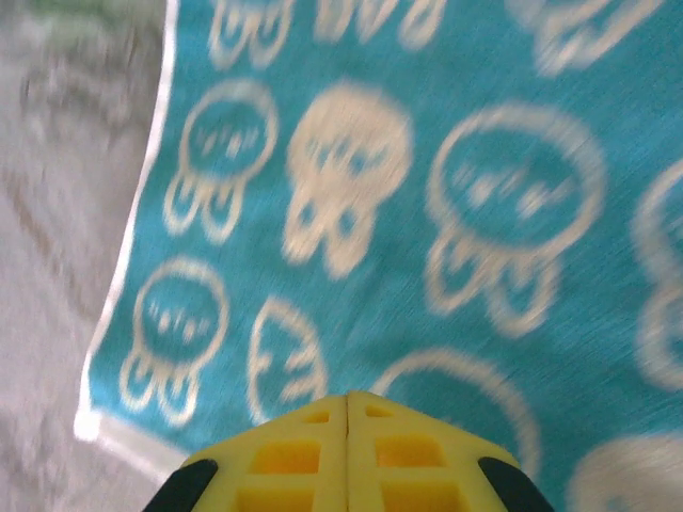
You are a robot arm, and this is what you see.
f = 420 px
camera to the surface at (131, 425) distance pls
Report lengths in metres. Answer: Roughly 0.189 metres.
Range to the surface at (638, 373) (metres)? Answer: Roughly 0.114 metres.
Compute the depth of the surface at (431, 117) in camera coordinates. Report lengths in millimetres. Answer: Roughly 145 millimetres.
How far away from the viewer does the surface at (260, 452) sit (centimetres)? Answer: Roughly 6.9 centimetres.
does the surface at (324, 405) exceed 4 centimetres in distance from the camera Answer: Yep.
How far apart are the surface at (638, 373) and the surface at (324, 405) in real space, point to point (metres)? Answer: Roughly 0.091 metres.
